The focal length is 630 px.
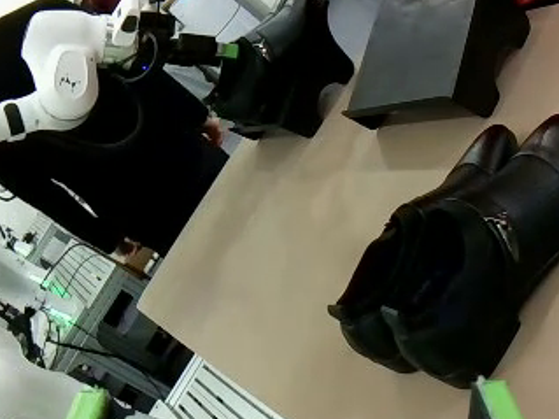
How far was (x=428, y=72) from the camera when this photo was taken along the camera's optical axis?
0.721 m

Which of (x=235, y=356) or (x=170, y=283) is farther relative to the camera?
(x=170, y=283)

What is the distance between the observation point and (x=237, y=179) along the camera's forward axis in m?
1.203

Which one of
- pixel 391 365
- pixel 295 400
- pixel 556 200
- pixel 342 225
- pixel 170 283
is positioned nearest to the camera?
pixel 556 200

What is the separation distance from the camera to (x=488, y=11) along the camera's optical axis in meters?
0.700

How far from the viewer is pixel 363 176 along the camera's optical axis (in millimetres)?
849

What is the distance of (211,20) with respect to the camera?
396.6cm

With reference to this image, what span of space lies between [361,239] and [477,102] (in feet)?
0.699

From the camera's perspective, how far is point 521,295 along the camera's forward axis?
1.604 ft

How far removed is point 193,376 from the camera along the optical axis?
116.8cm

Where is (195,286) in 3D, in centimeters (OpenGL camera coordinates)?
(-14.2, -13.0, -105.9)

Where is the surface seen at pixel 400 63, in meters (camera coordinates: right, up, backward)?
(0.153, 0.184, -0.779)

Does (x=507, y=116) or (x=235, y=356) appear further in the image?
(x=235, y=356)

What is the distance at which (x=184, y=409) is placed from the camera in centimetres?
112.3

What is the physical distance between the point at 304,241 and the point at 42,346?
148.4 cm

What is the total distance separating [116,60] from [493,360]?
0.737m

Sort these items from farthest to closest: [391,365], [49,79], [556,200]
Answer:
[49,79]
[391,365]
[556,200]

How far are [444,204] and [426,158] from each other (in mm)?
268

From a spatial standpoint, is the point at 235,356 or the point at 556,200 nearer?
the point at 556,200

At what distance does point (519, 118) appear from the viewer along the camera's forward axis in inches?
25.95

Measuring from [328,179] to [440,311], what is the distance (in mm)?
475

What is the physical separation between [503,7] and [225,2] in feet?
11.462

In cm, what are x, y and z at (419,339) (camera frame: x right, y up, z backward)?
(10.7, -9.8, -46.7)
